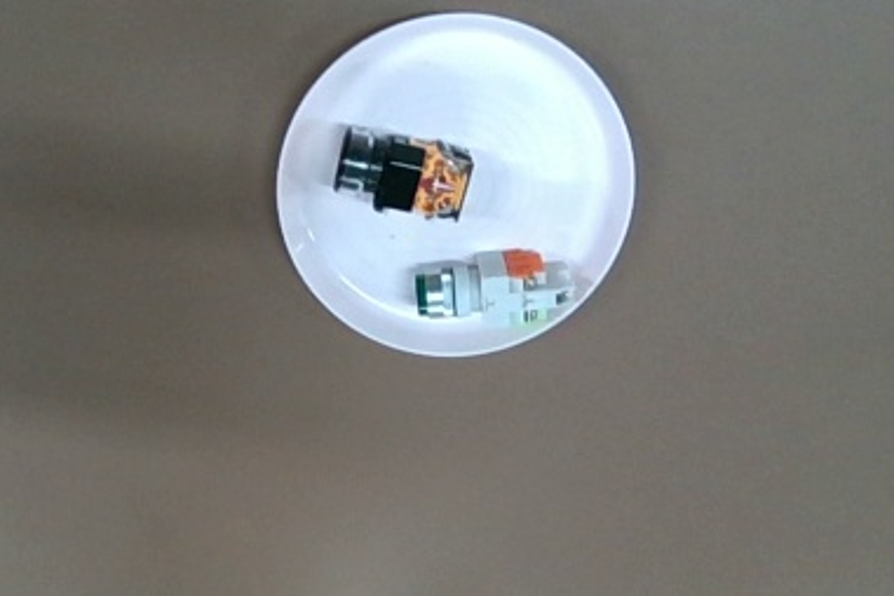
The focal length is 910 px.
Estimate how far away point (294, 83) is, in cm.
47.1
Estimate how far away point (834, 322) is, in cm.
50.8
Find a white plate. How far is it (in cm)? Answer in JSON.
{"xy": [475, 80], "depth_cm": 45.9}
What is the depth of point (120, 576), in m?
0.620
